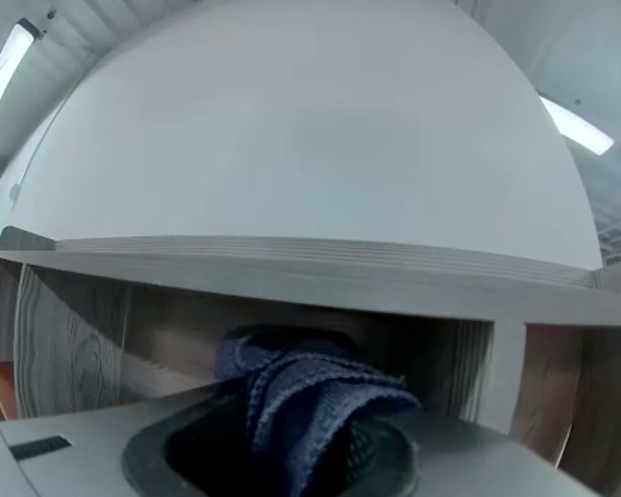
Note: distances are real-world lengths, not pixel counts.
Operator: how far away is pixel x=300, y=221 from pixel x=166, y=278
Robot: 163mm
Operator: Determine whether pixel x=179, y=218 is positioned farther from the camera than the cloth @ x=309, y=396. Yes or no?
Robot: yes
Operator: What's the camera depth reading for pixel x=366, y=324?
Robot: 175mm
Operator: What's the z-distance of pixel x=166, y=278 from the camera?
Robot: 62mm
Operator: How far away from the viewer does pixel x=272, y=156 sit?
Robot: 247mm
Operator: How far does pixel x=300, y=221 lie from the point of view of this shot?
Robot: 216mm
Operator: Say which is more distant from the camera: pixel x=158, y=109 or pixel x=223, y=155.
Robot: pixel x=158, y=109
